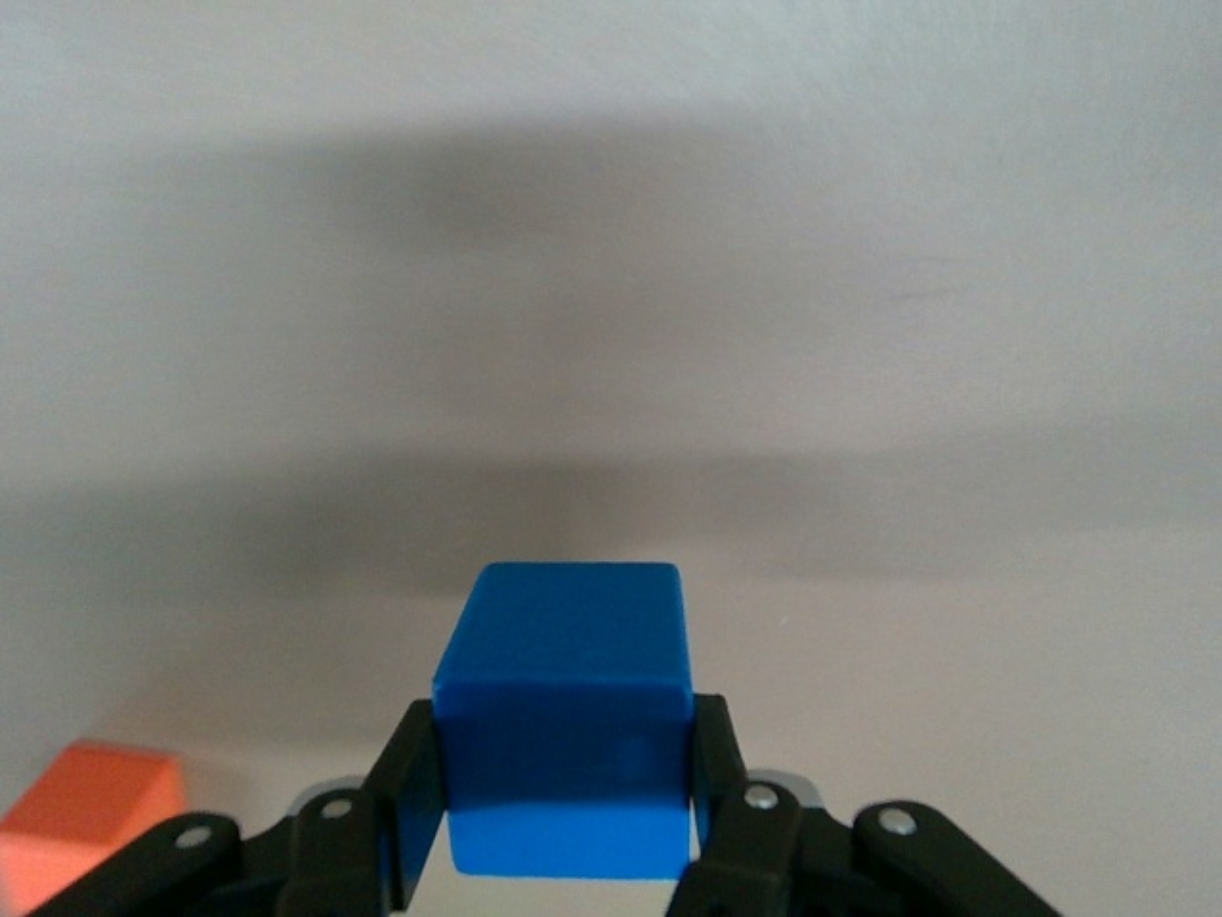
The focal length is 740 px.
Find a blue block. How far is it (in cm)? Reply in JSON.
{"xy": [566, 711], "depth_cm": 14.1}
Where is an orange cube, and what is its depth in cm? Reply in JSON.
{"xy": [86, 826], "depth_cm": 30.8}
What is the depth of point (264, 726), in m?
0.324
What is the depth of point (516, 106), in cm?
20.7
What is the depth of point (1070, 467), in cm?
24.8
